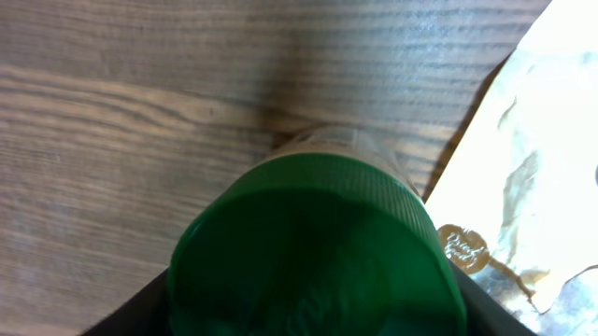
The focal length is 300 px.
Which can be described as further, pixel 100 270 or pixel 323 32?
pixel 100 270

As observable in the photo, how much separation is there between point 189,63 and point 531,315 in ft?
0.688

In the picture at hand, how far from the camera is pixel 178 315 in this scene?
6.8cm

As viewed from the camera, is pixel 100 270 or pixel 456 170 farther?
pixel 100 270

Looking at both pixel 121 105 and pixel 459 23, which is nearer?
pixel 459 23

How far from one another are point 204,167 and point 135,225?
55mm

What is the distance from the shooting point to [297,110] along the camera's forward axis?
0.447ft

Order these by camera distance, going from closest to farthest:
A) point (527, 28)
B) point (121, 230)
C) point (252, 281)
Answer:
point (252, 281) → point (527, 28) → point (121, 230)

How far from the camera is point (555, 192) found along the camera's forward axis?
0.441ft

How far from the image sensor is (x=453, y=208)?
14.1 cm

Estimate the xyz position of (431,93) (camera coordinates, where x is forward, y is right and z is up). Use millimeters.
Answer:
(128, 55, 32)

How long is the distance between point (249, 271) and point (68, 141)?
0.473 ft

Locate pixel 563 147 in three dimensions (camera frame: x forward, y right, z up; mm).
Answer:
(128, 112, 9)

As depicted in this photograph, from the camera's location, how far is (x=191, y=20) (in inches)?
5.09

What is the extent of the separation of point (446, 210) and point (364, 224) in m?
0.098

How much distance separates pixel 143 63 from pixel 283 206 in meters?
0.115

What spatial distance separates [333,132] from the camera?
0.440ft

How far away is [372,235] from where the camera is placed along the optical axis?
61mm

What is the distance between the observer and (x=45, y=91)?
0.146 meters

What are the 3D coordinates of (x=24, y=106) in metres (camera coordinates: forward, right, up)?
(0.150, -0.137, 0.031)

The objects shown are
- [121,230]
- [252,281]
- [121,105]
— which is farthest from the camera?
[121,230]

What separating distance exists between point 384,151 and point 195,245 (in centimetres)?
9.3

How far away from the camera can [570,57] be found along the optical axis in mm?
113
